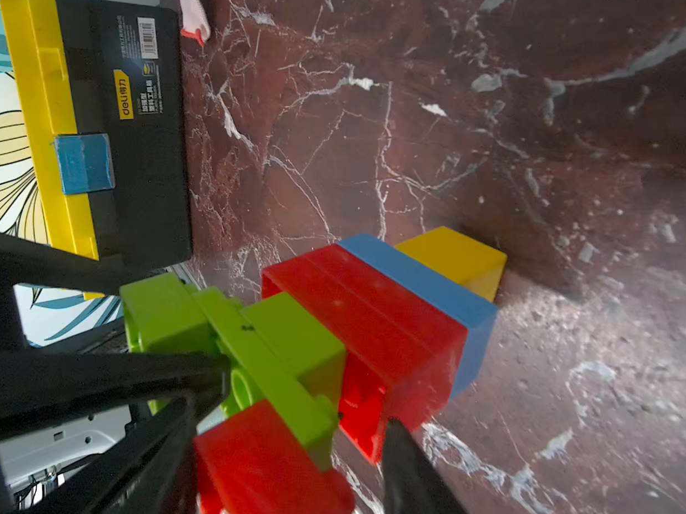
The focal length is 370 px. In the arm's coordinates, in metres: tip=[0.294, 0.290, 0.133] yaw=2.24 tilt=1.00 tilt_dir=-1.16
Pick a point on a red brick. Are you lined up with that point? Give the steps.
Red brick: pixel (271, 472)
Going straight down, the gripper lands at: (365, 397)
Offset right in the picture ≈ 0.011 m, ignoring height (the point only appears left of the landing spot because of the viewpoint)
Offset up in the picture ≈ 0.006 m, ignoring height (the point only appears below the landing spot because of the viewpoint)
Picture right, in the arm's axes = (cos(yaw), sin(yaw)) = (cos(2.24), sin(2.24)) = (-0.620, 0.784)
Picture up, in the arm's axes = (-sin(yaw), cos(yaw)) = (-0.784, -0.620)
Move = offset right * picture right + offset up * picture up = 0.011 * (-0.620, 0.784) + 0.006 * (-0.784, -0.620) = (-0.012, 0.005) m
New position = tip + move = (0.294, 0.290) + (-0.012, 0.005) = (0.282, 0.295) m
Length of the move = sqrt((-0.012)^2 + 0.005^2) = 0.013 m
Lined up (within 0.02 m)? 0.013 < 0.02, so yes
